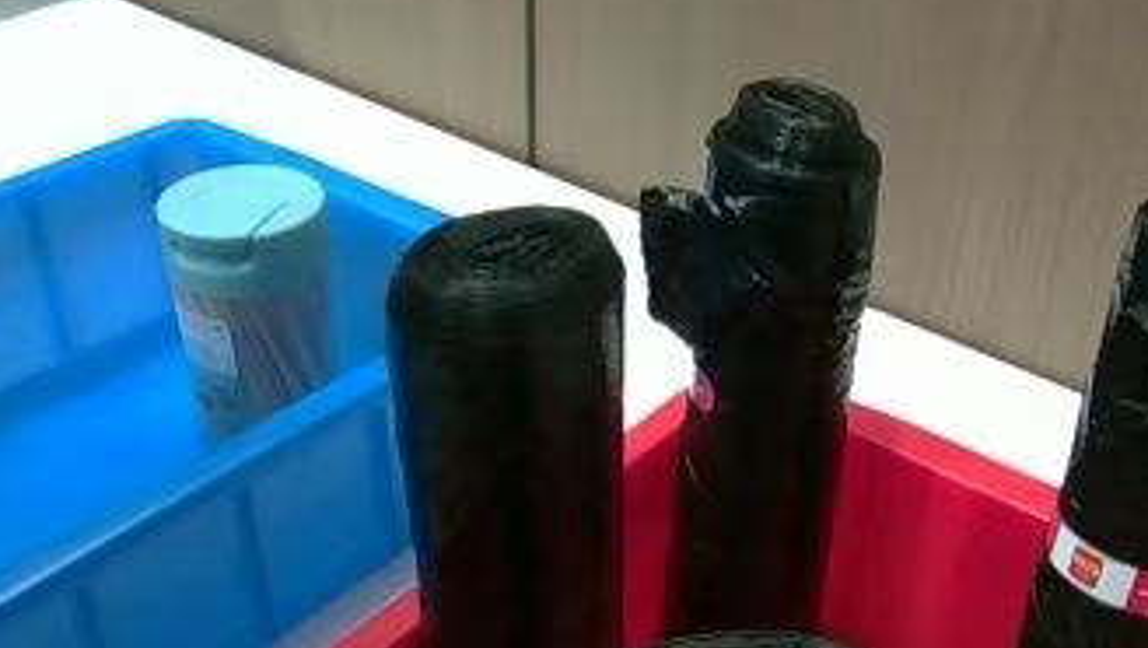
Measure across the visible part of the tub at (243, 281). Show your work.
Actual span ≈ 4.6 cm
Edges: (175, 310), (326, 280)
Apparent span = √((326 - 175)² + (310 - 280)²) = 154 px
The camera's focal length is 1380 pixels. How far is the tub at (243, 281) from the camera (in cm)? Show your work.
Depth = focal length × actual span / apparent span = 1380 × 4.6 / 154 = 41.2 cm
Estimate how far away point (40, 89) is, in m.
0.679
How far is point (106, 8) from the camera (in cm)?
76.5
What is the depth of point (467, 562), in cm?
25.3
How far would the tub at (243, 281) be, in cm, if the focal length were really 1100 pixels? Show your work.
Depth = focal length × actual span / apparent span = 1100 × 4.6 / 154 = 32.9 cm
